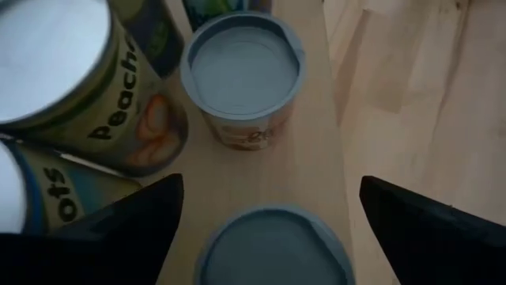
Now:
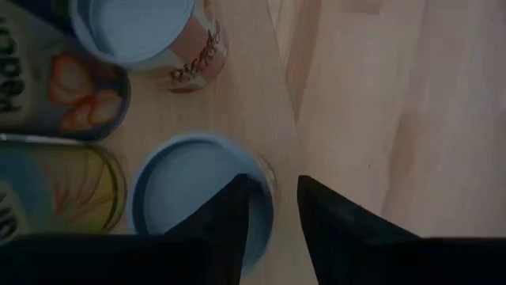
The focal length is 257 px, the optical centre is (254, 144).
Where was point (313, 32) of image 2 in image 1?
[338, 115]
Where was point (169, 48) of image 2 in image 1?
[268, 116]
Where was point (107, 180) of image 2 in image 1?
hidden
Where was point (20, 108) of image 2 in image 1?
[111, 137]
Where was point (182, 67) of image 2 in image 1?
[263, 131]
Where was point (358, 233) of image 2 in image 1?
on the gripper
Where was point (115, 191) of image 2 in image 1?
hidden
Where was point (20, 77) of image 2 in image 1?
[127, 111]
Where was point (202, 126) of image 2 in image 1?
[253, 187]
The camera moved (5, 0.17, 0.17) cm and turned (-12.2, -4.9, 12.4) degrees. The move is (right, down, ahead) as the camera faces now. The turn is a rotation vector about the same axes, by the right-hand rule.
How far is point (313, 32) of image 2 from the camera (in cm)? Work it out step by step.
In image 1: (338, 115)
Lens distortion: small
Corrected for the turn = (338, 115) rotated by (12.2, 4.9, -12.4) degrees = (353, 34)
Disparity in x = 353 − 313 = 40 px
Pixels from centre = 353 − 254 = 99 px
Depth = (focal length × move right − pixels from centre × move ahead) / disparity = (257 × 5 − 99 × 0.17) / 40 = (1285 − 16.83) / 40 = 1268.17 / 40 = 31.7 cm
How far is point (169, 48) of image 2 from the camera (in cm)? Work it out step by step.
In image 1: (268, 116)
Lens distortion: small
Corrected for the turn = (268, 116) rotated by (12.2, 4.9, -12.4) degrees = (278, 53)
Disparity in x = 278 − 169 = 109 px
Pixels from centre = 278 − 254 = 24 px
Depth = (focal length × move right − pixels from centre × move ahead) / disparity = (257 × 5 − 24 × 0.17) / 109 = (1285 − 4.08) / 109 = 1280.92 / 109 = 11.8 cm
